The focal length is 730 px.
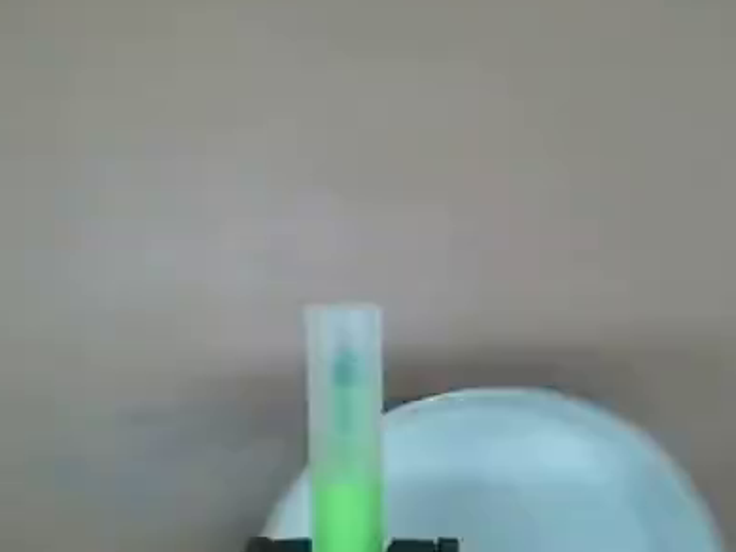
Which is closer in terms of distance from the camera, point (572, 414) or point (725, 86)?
point (572, 414)

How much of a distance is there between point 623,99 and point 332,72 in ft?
0.391

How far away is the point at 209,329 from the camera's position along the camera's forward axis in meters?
0.296

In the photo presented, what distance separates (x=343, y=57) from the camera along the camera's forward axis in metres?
0.304

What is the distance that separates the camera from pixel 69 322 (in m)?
0.295

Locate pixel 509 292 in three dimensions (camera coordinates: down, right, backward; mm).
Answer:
(7, 58, -297)

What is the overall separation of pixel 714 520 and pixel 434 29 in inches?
9.19

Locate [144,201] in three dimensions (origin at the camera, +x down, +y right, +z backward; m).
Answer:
(-0.029, -0.089, -0.299)

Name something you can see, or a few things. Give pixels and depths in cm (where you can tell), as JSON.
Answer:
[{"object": "blue plate", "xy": [540, 532], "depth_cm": 28.4}, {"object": "marker", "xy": [345, 456]}]

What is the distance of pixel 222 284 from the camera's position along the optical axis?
0.297 meters

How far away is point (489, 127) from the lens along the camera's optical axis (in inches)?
11.91

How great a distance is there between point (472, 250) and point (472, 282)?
1.3 cm

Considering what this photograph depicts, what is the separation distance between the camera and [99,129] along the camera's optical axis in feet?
0.988

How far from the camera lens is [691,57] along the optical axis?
0.305 metres

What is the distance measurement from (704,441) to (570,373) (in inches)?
2.51

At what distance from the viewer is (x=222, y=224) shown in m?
0.299

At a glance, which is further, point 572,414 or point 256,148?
point 256,148
